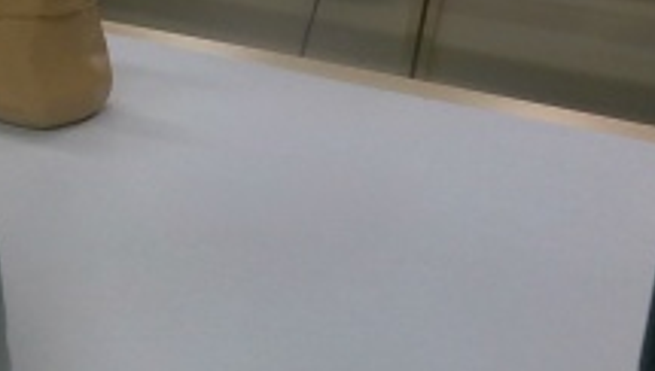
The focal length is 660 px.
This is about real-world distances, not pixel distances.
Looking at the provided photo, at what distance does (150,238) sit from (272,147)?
109 mm

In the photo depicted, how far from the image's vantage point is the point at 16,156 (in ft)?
1.023

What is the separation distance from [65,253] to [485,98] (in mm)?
380

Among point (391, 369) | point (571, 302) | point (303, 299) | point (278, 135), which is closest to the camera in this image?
point (391, 369)

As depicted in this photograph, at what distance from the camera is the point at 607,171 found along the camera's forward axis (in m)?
0.376

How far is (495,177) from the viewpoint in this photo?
35.3cm

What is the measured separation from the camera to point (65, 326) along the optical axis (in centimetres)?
21.1

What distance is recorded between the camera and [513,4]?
4.835 feet

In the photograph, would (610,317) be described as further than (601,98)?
No

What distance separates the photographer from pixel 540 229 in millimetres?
308

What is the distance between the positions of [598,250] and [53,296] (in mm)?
226

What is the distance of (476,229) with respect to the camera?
30.2 cm

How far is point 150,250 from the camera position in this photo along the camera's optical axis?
0.256m

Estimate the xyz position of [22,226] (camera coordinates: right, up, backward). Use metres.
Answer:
(-0.125, -0.017, -0.260)

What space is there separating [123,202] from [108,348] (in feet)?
0.310

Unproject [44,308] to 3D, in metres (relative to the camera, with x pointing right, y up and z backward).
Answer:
(-0.098, -0.042, -0.218)

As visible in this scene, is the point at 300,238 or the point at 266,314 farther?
the point at 300,238

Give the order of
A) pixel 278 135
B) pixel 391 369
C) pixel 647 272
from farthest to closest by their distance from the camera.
1. pixel 278 135
2. pixel 647 272
3. pixel 391 369

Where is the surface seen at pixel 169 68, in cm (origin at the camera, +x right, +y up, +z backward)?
(-11.0, 8.0, -45.0)

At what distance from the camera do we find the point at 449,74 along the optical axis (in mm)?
1572

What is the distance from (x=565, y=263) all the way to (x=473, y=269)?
0.042 m

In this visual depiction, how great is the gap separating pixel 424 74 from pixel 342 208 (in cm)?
132.2
